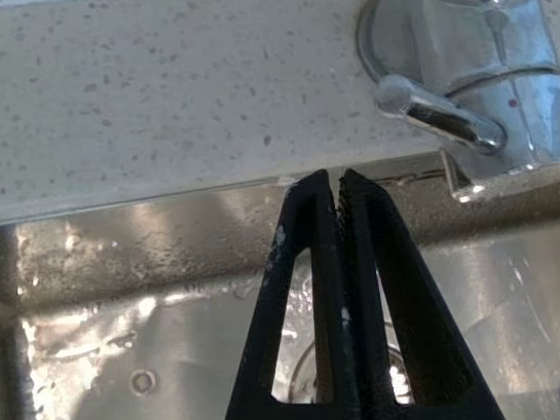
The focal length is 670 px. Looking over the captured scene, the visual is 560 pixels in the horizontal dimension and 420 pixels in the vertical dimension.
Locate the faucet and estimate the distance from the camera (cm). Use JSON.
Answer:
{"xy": [484, 96], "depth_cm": 21.8}

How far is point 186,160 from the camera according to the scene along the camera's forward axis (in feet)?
0.915

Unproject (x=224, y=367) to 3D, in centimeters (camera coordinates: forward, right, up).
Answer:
(46.1, -3.9, -10.9)

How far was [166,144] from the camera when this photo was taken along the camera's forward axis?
10.99 inches

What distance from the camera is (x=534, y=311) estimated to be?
0.476m

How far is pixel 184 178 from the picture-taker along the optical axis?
0.277m

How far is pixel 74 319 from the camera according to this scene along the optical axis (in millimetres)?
449

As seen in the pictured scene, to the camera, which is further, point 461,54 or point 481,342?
point 481,342

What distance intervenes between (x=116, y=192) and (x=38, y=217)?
0.107 ft

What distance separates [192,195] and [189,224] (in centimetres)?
4.4

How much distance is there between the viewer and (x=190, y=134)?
281 millimetres

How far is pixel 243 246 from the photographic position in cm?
38.3

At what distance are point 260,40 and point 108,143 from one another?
0.080 m

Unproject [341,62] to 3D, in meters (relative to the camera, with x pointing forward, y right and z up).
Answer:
(0.297, 0.027, 0.065)

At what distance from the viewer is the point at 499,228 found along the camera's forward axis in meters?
0.476

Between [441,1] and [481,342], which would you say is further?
[481,342]

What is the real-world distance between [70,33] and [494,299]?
0.339 metres
